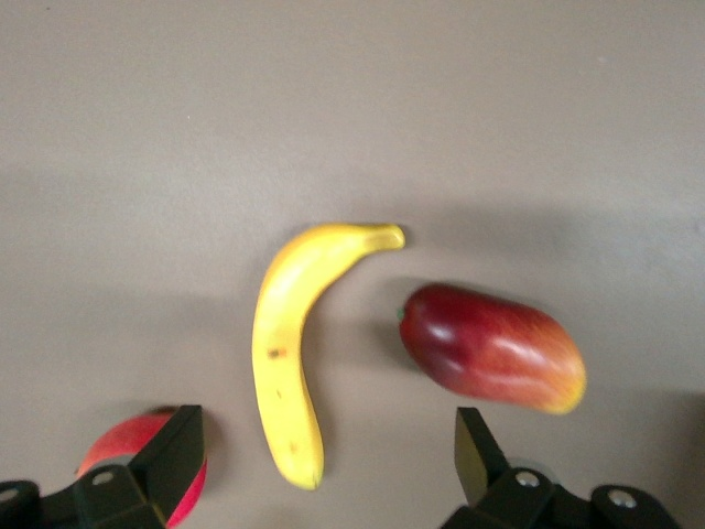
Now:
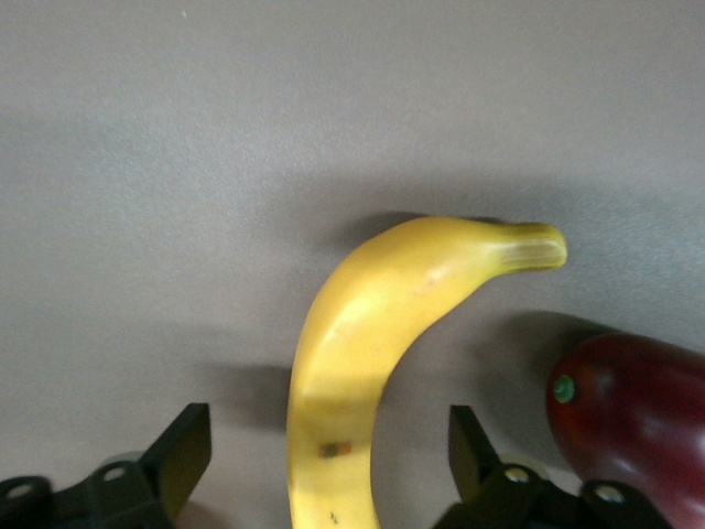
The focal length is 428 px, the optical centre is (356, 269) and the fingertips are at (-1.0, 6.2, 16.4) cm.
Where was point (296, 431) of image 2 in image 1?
[255, 344]
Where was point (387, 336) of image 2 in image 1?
[303, 290]
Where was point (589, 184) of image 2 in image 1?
[424, 198]
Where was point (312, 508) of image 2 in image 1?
[266, 388]
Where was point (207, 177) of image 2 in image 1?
[205, 208]
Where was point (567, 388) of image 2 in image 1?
[402, 314]
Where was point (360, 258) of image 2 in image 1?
[287, 248]
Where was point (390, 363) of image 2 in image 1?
[306, 305]
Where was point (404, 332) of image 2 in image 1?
[314, 288]
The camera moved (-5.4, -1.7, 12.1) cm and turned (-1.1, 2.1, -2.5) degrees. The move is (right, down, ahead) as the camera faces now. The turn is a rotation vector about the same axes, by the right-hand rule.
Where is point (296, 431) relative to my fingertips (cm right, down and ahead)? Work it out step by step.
Match in image 1: (255, 344)
Lens distortion: small
With the camera's turn undone = (255, 344) rotated by (1.1, -2.1, 2.5) degrees = (236, 331)
Disparity in y = 331 - 431 = -100 px
Pixels from centre = 331 - 269 = 62 px
Depth = (focal length × move down - pixels from centre × move ahead) / disparity = (428 × (-1.7) - 62 × 12.1) / (-100) = (-727.6 - 750.2) / (-100) = -1477.8 / (-100) = 14.8 cm
Right of the camera = (x - centre x) × depth / focal length = (296 - 356) × 14.8 / 428 = -2.1 cm
Down from the camera = (y - centre y) × depth / focal length = (431 - 269) × 14.8 / 428 = 5.6 cm
Offset = (right, down, depth) - fingertips = (-2.1, 5.6, 14.8) - (-1.0, 6.2, 16.4) = (-1.1, -0.6, -1.6) cm
Would the fingertips close on that exact spot? yes
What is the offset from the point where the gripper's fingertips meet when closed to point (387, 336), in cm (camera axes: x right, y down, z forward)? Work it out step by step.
Match in image 1: (303, 290)
Lens distortion: small
With the camera's turn undone = (303, 290) rotated by (1.1, -2.1, 2.5) degrees = (286, 279)
Disparity in x = 286 - 387 = -101 px
Pixels from centre = 286 - 356 = -70 px
Depth = (focal length × move right - pixels from centre × move ahead) / disparity = (428 × (-5.4) - (-70) × 12.1) / (-101) = (-2311.2 - (-847)) / (-101) = -1464.2 / (-101) = 14.5 cm
Right of the camera = (x - centre x) × depth / focal length = (387 - 356) × 14.5 / 428 = 1.1 cm
Down from the camera = (y - centre y) × depth / focal length = (336 - 269) × 14.5 / 428 = 2.3 cm
Offset = (right, down, depth) - fingertips = (1.1, 2.3, 14.5) - (-1.0, 6.2, 16.4) = (2.1, -3.9, -1.9) cm
Would the fingertips close on that exact spot? no
